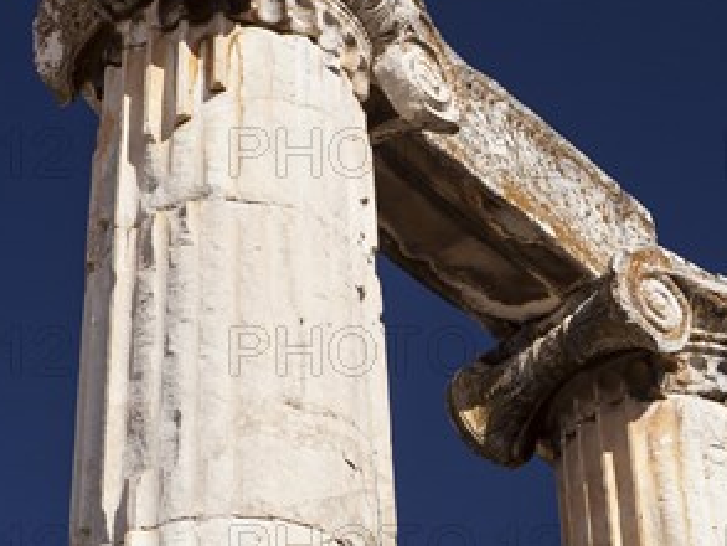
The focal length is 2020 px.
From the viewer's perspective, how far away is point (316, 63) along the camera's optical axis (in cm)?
1050

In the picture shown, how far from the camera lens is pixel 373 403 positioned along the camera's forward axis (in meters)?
9.26

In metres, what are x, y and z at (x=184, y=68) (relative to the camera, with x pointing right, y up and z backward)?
(-0.89, 1.03, -10.18)

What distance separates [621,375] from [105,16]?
518cm

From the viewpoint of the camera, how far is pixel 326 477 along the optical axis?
28.1ft

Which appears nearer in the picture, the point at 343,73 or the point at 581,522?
the point at 343,73

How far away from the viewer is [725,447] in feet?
45.8

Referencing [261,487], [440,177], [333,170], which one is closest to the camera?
[261,487]

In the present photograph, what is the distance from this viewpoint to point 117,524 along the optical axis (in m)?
8.41

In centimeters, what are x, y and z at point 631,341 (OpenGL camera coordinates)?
(183, -47, -1375)

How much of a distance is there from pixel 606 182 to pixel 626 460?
2.17 meters

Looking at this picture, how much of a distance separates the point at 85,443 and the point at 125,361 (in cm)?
40

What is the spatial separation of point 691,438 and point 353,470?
220 inches

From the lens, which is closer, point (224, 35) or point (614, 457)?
point (224, 35)

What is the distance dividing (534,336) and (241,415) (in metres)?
6.12

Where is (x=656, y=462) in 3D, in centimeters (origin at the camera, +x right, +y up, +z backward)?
(200, -130, -1376)

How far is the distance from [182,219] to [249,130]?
683 mm

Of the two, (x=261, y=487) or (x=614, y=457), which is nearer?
(x=261, y=487)

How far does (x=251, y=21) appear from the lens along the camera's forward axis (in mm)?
10437

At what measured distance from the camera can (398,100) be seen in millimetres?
11461

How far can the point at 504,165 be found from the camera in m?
13.7

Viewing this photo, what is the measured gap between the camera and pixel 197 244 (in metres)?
9.26

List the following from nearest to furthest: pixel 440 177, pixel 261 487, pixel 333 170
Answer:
pixel 261 487
pixel 333 170
pixel 440 177
